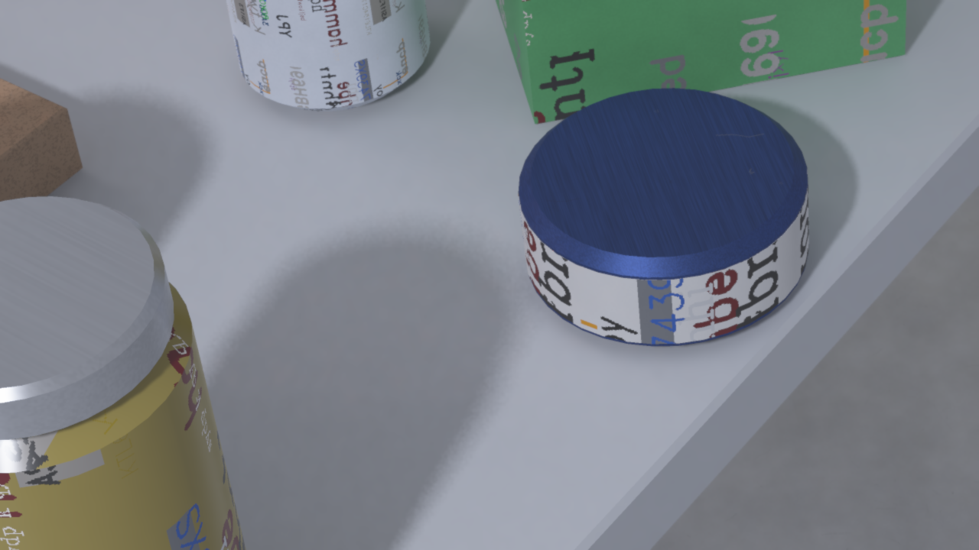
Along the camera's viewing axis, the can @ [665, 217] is 711 mm out.
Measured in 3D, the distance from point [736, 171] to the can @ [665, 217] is 28 mm.
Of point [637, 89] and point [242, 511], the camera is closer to point [242, 511].
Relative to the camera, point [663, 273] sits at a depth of 698 mm.
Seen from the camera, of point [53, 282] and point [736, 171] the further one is point [736, 171].
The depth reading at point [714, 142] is 734 mm.
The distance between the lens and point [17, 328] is 527 mm.
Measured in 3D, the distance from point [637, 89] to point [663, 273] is 119 mm.
